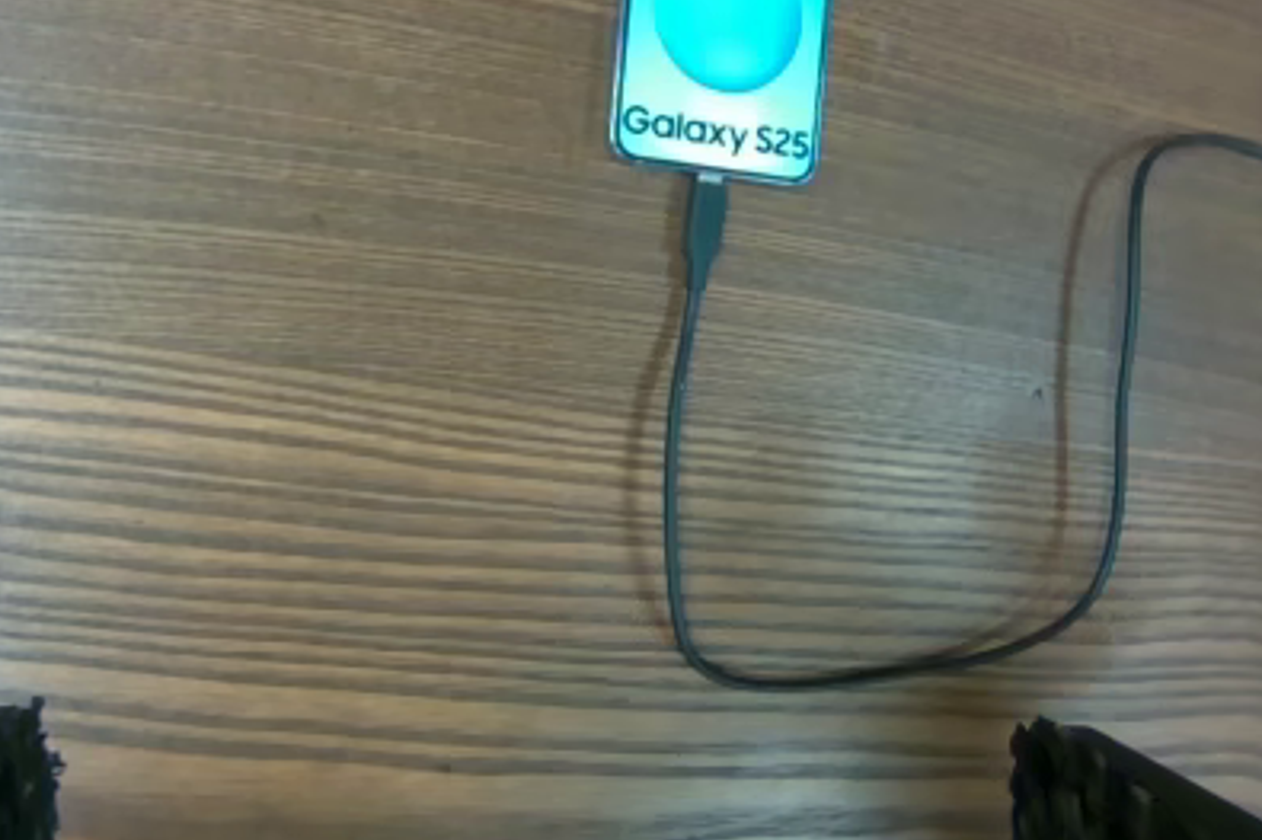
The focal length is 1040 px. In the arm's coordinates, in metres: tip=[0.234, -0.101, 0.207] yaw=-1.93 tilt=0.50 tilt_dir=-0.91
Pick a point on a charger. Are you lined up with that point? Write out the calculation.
Charger: pixel (672, 467)
Spot straight below the gripper: (342, 493)
Offset right in the picture ≈ 0.105 m
Offset up in the picture ≈ 0.006 m
Picture right, in the arm's axes = (cos(yaw), sin(yaw)) = (cos(-1.93), sin(-1.93)) = (-0.352, -0.936)
Picture up, in the arm's axes = (-sin(yaw), cos(yaw)) = (0.936, -0.352)
Move = offset right × picture right + offset up × picture up = 0.105 × (-0.352, -0.936) + 0.006 × (0.936, -0.352) = (-0.031, -0.100) m
Target = tip + move = (0.234, -0.101) + (-0.031, -0.100) = (0.203, -0.201) m
Length of the move = √((-0.031)² + (-0.100)²) = 0.105 m
Lined up (within 0.02 m)? 0.105 ≥ 0.02, so no
